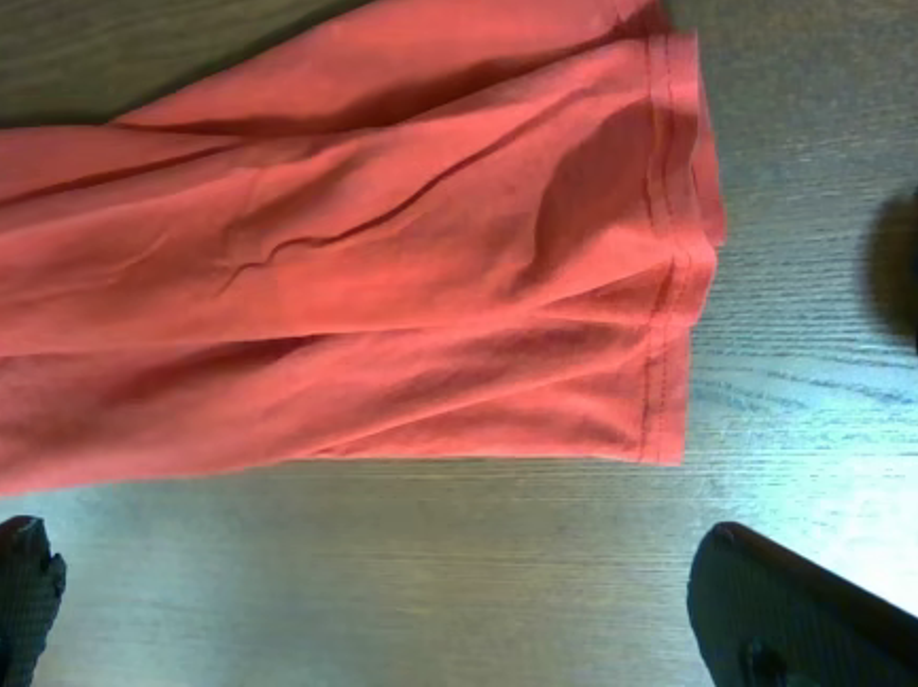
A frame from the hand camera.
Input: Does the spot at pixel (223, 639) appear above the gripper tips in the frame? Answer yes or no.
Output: no
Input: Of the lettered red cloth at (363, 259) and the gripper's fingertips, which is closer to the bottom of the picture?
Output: the gripper's fingertips
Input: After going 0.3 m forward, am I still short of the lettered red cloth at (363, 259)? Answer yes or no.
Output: no
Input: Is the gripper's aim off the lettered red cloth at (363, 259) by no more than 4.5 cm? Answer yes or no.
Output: yes
